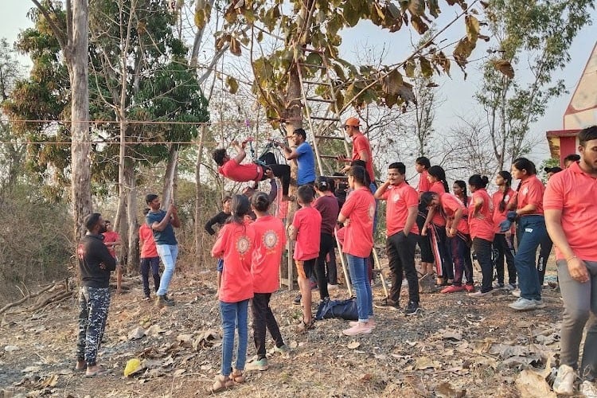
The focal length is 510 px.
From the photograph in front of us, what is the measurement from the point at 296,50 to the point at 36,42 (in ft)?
33.5

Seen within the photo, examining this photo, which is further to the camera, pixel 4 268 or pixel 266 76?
pixel 4 268

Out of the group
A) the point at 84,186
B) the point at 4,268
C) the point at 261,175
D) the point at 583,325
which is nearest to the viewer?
the point at 583,325

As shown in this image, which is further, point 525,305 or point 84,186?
point 84,186

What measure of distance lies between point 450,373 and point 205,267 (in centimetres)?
981

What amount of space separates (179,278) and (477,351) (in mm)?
8447

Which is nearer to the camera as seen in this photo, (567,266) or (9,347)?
(567,266)

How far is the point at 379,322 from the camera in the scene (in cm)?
586

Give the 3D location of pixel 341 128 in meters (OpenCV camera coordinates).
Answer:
(0.67, -1.08, 7.76)

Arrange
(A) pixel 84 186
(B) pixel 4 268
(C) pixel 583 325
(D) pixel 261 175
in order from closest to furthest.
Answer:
(C) pixel 583 325, (D) pixel 261 175, (A) pixel 84 186, (B) pixel 4 268

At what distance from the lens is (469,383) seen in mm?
4125

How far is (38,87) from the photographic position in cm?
1365

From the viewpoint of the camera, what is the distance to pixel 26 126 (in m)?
13.9

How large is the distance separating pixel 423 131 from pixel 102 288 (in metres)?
16.2

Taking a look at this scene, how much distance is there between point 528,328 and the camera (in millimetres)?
5344

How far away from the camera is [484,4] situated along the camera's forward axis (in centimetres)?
647

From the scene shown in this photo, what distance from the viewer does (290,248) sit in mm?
7652

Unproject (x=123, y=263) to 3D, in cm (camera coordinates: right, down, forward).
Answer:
(-496, 184, 1435)

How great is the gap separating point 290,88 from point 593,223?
517cm

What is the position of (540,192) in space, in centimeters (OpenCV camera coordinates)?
(276, -8, 577)

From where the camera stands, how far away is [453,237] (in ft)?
23.9

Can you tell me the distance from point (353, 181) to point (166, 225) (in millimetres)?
3870

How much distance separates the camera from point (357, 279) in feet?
17.6
